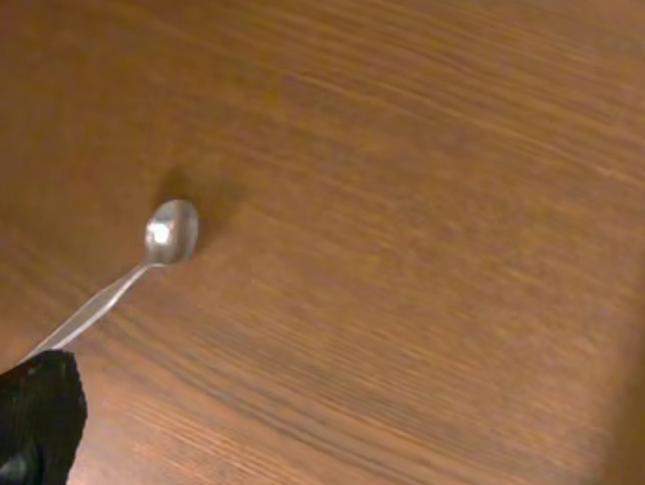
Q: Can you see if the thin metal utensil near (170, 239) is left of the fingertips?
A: Yep
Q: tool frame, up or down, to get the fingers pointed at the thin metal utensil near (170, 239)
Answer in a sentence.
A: It's down.
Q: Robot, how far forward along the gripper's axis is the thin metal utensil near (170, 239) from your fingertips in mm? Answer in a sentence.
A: That'd be 169 millimeters.
